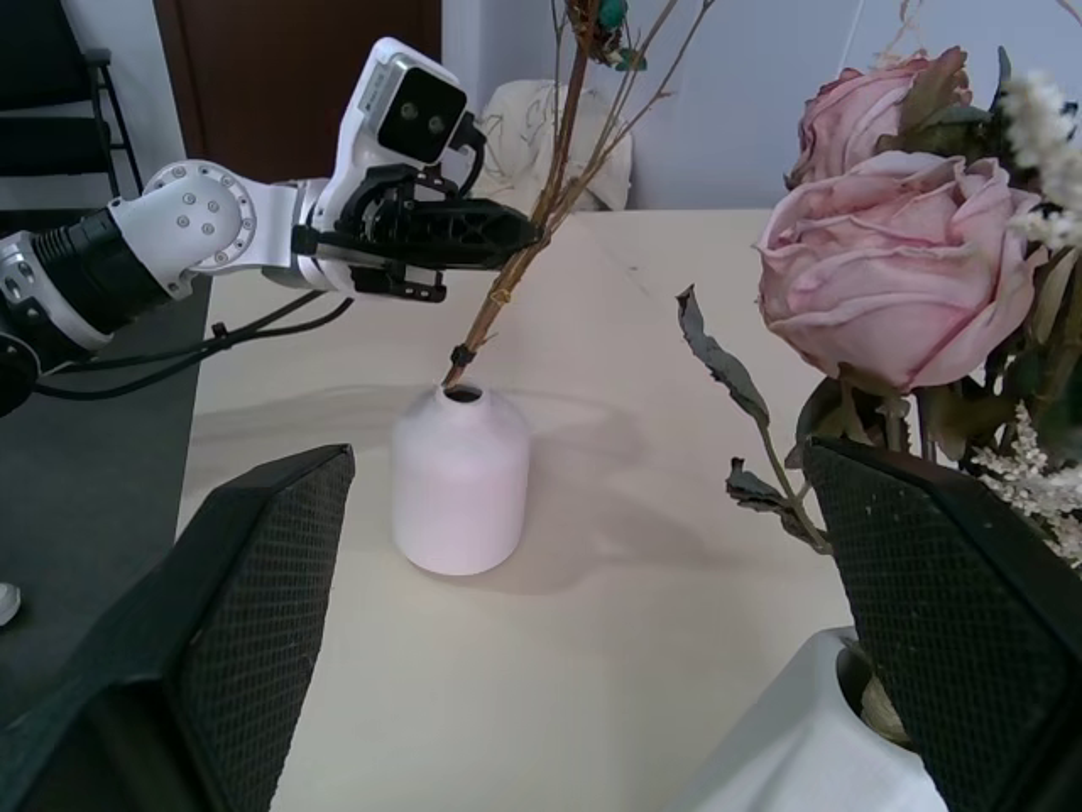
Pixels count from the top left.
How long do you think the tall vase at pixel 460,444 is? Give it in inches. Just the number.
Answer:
4.1
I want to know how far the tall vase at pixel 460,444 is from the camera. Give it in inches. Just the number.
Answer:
12.8
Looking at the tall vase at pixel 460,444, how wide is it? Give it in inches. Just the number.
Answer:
2.7
